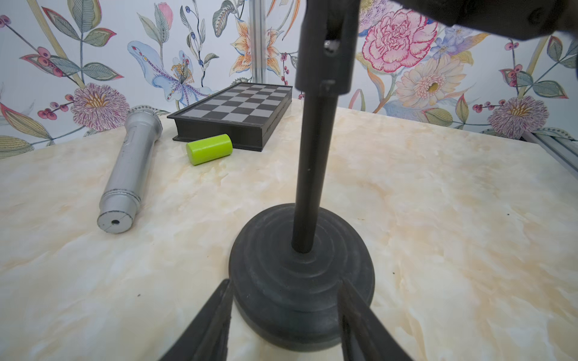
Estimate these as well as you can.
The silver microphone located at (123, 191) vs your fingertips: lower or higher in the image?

Higher.

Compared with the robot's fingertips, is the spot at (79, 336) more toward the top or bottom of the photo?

Bottom.

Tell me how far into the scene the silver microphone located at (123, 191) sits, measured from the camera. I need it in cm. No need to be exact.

19 cm.

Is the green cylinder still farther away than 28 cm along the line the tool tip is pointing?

No.

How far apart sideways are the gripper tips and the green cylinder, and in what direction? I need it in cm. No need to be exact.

Left: 11 cm.

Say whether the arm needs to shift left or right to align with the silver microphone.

Left.

